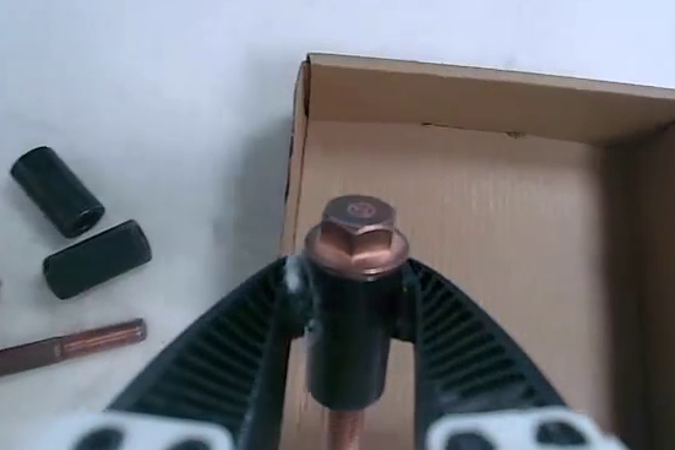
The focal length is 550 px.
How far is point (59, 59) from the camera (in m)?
0.24
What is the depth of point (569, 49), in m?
0.26
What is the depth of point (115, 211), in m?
0.23
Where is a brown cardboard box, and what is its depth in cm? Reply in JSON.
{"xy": [569, 198], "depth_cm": 24.3}
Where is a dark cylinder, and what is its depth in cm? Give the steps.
Location: (48, 182)
Edges: (24, 155), (90, 228)
Apparent size = √((90 - 24)² + (228 - 155)²) = 98 px
True size ≈ 3.7 cm
Distance = focal length × true size / apparent size = 550 × 3.7 / 98 = 20.8 cm
